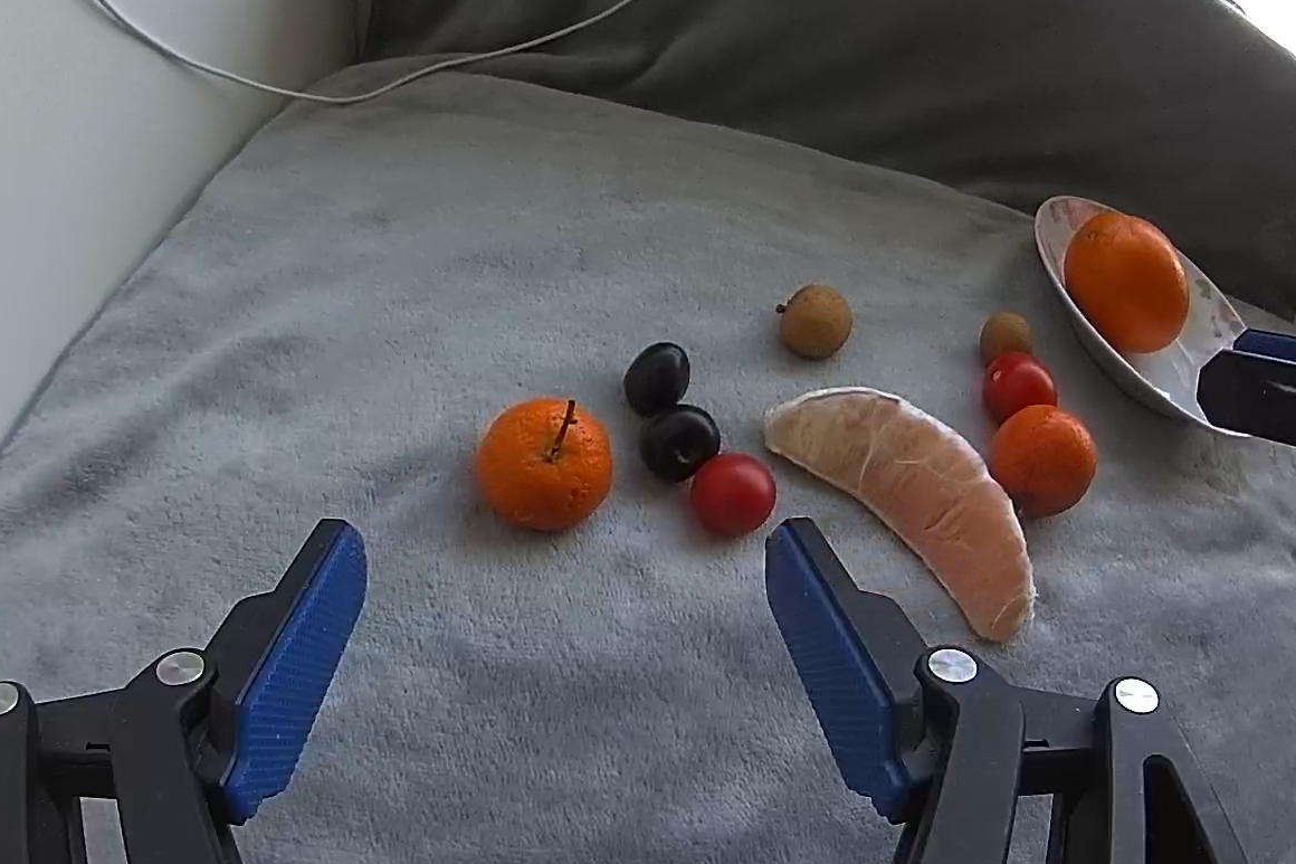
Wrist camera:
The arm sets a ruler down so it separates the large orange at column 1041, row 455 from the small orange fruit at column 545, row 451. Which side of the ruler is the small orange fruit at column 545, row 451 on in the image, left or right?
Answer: left
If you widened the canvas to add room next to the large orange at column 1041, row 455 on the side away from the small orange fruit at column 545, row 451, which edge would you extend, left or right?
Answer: right
